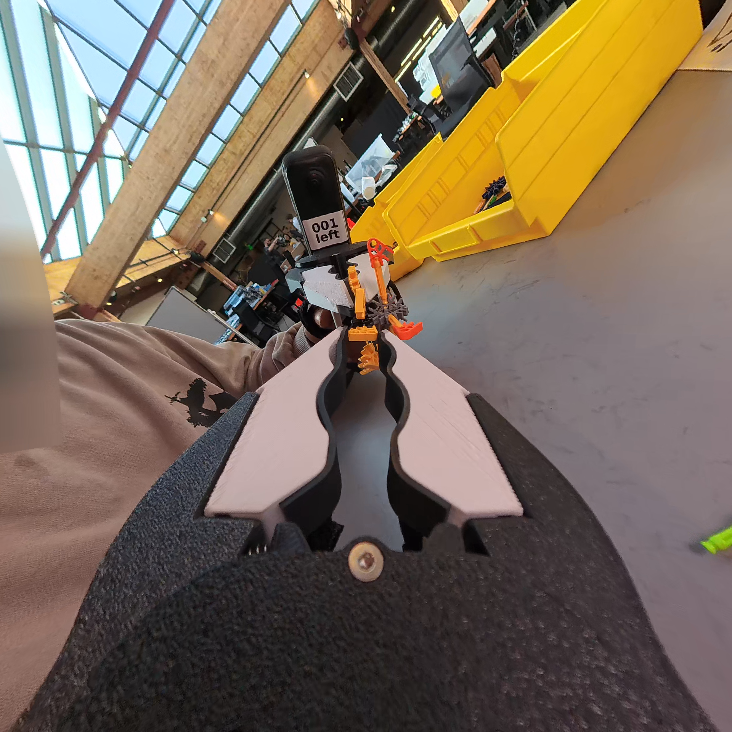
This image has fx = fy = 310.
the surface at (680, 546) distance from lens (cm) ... 11
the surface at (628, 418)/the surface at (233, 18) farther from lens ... surface at (233, 18)
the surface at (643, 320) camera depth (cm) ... 17
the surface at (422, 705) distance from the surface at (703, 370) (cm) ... 17
